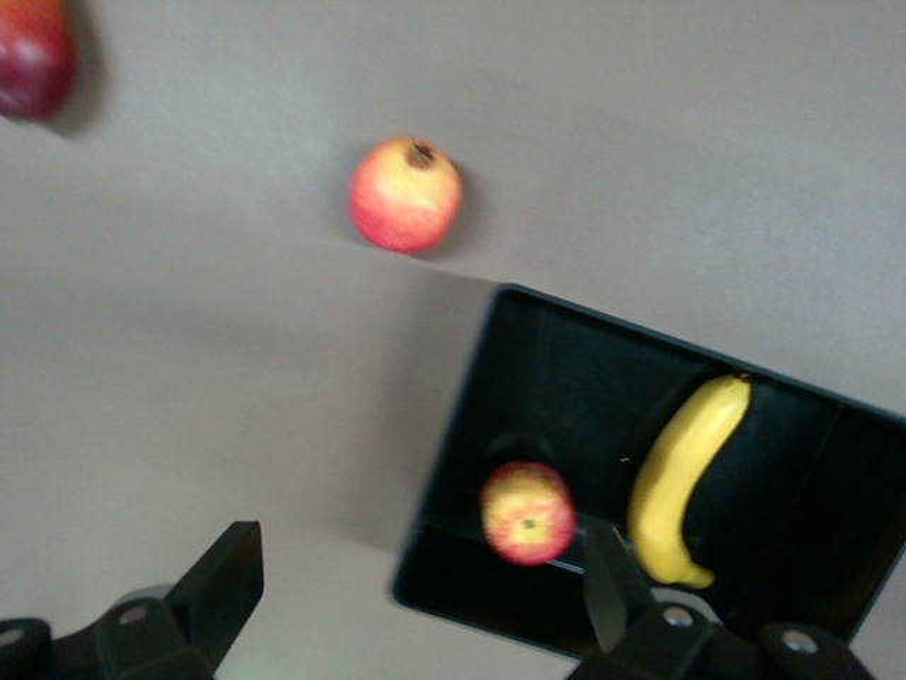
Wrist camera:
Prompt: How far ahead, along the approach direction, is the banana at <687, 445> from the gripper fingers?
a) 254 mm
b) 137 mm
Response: a) 254 mm

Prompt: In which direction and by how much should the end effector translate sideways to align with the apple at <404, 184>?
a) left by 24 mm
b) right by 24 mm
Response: a) left by 24 mm

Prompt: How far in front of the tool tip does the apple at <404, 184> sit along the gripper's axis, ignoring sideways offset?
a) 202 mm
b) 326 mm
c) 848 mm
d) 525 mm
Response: a) 202 mm

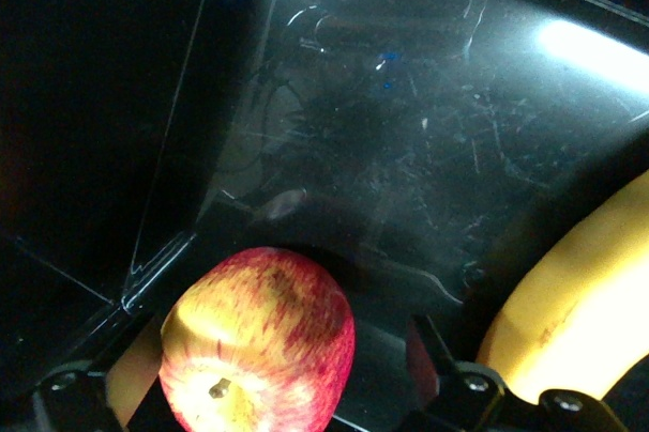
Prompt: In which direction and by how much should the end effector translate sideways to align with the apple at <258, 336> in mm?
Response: left by 7 mm

